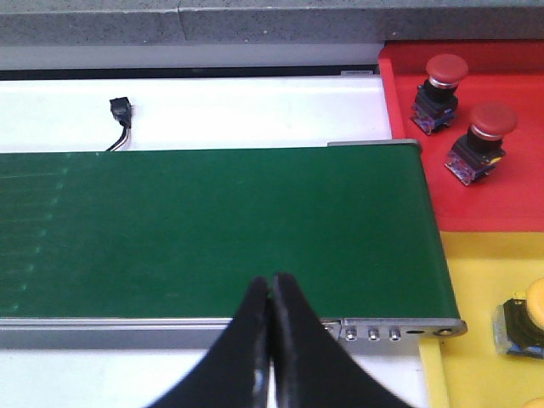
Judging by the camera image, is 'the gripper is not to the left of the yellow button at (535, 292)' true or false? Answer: false
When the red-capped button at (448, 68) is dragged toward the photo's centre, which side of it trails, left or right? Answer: right
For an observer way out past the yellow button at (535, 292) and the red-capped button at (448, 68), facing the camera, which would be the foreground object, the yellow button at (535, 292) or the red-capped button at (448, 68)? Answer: the red-capped button
